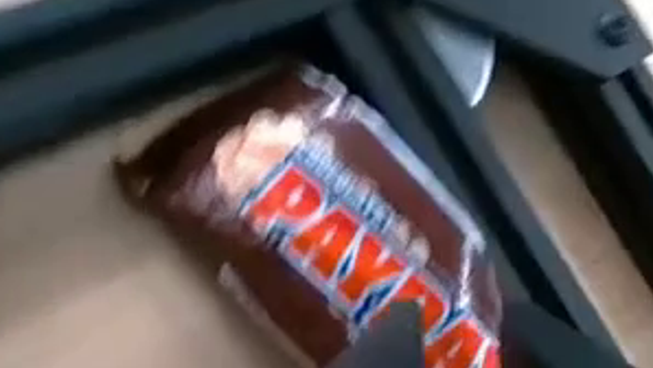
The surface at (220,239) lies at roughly 125 mm from the camera.
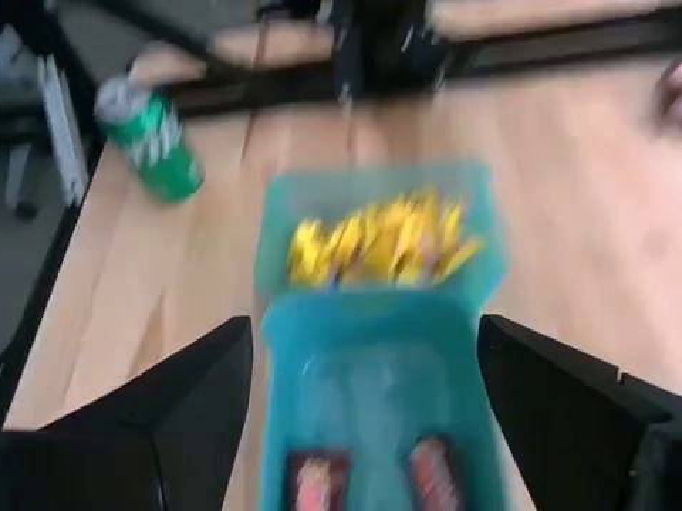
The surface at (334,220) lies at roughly 432 mm from the camera.
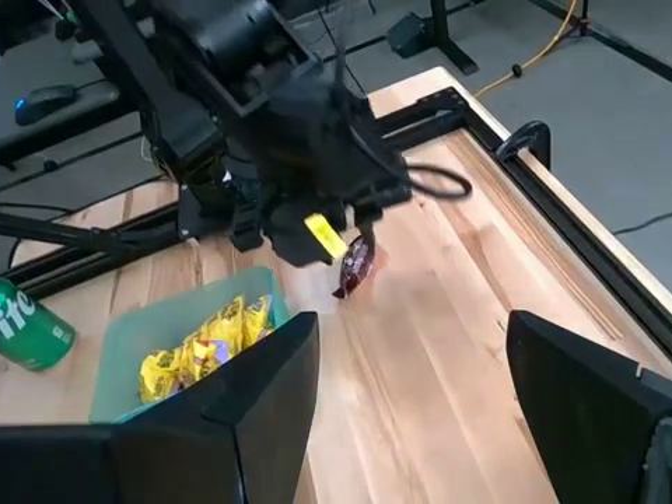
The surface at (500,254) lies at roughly 481 mm from the camera.
